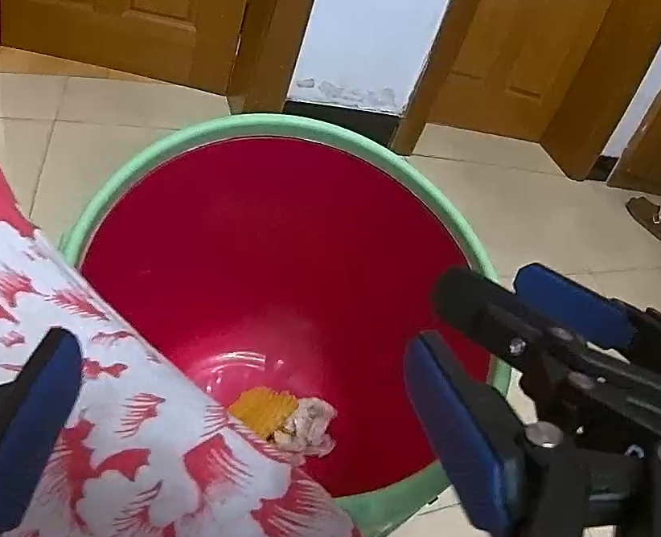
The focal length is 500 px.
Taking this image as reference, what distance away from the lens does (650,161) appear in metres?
1.893

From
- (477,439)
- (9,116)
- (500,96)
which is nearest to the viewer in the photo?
(477,439)

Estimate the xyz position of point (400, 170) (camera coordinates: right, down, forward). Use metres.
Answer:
(0.047, -0.063, 0.322)

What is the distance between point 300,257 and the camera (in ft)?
1.298

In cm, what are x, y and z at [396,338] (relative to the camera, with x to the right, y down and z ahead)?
(5.2, 5.4, 38.0)

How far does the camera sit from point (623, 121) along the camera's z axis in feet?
5.594

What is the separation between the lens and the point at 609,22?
153.1 centimetres

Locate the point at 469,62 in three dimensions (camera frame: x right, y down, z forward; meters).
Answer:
(0.503, -0.691, 1.563)

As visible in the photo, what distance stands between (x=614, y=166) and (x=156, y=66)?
6.165 feet

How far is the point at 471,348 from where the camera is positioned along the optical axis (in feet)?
0.928

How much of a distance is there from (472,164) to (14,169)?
139.7 centimetres

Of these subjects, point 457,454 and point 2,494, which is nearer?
point 2,494

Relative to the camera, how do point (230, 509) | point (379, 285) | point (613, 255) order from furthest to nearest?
point (613, 255) → point (379, 285) → point (230, 509)

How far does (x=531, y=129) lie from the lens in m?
1.896

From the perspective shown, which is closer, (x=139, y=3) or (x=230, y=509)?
(x=230, y=509)

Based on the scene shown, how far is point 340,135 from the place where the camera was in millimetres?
320

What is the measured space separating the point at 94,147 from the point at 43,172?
0.514 feet

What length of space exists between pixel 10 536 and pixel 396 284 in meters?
0.303

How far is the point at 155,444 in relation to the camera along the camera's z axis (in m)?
0.152

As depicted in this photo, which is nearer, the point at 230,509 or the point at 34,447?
the point at 34,447

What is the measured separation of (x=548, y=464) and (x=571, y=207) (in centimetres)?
184.8

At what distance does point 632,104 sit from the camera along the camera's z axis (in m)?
1.640

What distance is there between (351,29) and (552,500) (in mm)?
1242
